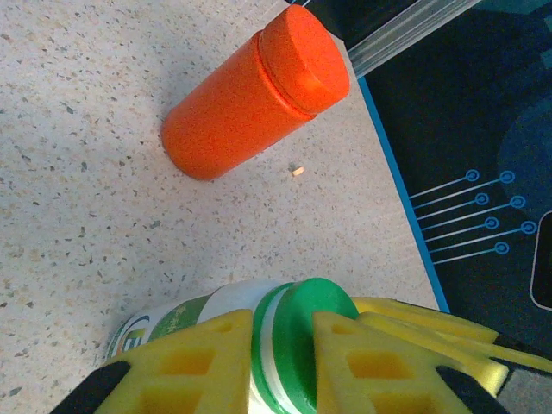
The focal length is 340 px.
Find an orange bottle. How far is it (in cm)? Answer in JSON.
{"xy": [250, 98], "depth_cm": 16.6}
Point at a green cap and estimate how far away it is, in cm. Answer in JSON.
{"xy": [295, 336], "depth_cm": 8.7}
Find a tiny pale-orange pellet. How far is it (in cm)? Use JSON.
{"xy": [297, 171], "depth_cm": 30.3}
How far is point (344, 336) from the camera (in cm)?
7.6
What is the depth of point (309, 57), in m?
0.152
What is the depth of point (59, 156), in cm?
16.3
